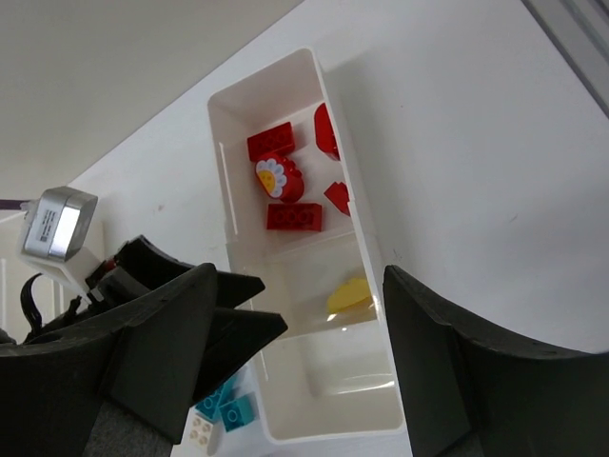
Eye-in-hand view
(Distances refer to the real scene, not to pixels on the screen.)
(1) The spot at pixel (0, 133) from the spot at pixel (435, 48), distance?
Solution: Around 571mm.
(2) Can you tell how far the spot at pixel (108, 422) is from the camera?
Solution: Around 74mm.
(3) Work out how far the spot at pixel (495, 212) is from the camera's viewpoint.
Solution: Around 375mm.
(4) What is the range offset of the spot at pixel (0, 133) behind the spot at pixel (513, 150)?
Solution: Around 123mm.
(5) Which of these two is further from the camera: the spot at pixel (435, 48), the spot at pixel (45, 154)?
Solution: The spot at pixel (45, 154).
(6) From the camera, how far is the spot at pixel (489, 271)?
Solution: Around 371mm.
